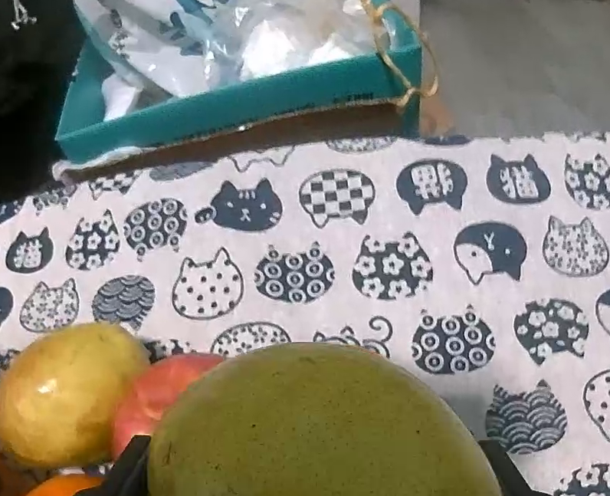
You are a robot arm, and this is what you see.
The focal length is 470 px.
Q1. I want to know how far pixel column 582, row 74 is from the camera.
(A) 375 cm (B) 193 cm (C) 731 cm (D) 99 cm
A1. D

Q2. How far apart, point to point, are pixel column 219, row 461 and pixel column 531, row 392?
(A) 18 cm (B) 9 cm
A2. A

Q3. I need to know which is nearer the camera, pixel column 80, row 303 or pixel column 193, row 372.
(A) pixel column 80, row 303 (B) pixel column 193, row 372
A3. B

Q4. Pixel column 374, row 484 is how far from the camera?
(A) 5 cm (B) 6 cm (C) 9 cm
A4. B

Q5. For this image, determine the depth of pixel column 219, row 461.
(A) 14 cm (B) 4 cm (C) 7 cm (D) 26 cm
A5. C

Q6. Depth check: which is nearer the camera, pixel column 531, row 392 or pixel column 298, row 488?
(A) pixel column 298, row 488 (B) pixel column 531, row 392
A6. A

